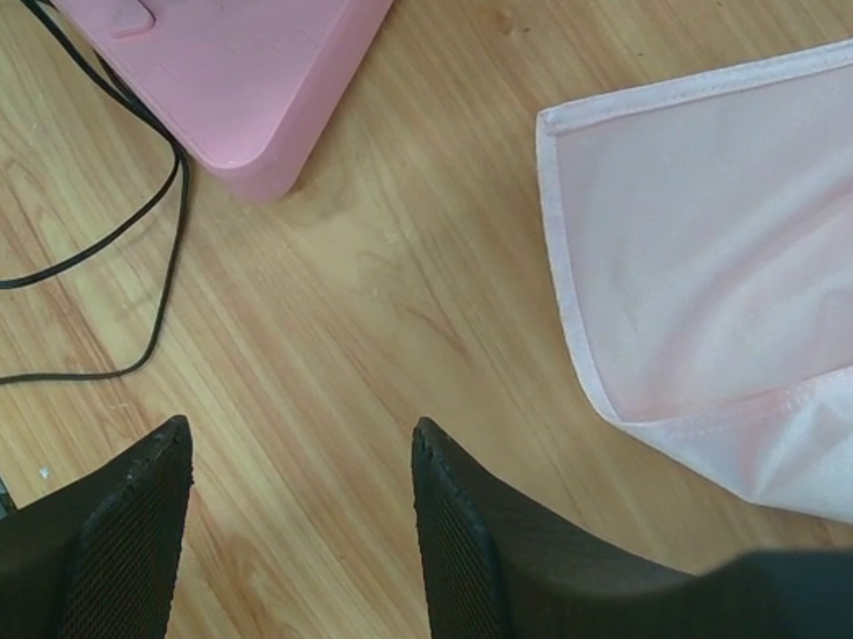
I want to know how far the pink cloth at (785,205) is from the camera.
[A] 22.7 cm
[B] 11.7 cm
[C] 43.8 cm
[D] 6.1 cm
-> A
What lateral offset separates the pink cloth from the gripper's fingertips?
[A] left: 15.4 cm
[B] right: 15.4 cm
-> B
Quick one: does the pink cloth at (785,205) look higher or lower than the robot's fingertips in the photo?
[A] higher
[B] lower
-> A
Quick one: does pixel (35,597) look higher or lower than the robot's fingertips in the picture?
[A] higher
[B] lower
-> B
